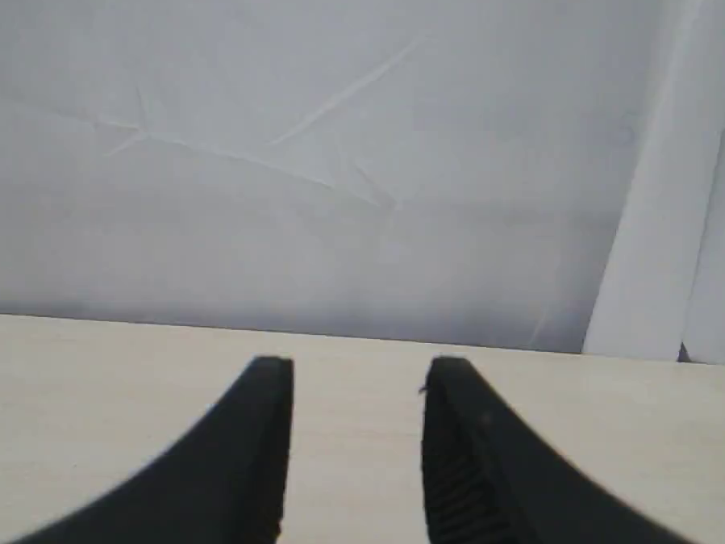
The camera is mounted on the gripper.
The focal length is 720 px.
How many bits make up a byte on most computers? Eight bits.
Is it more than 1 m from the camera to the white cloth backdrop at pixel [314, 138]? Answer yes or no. no
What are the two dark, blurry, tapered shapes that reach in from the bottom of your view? They look like the fingers of my own gripper.
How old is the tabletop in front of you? Can't tell from a photo.
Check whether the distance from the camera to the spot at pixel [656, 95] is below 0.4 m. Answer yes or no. no
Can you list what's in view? I can see a pale flat surface, a whitish-grey sheet hanging behind it, and two dark gripper fingers.
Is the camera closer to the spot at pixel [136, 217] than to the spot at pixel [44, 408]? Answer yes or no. no
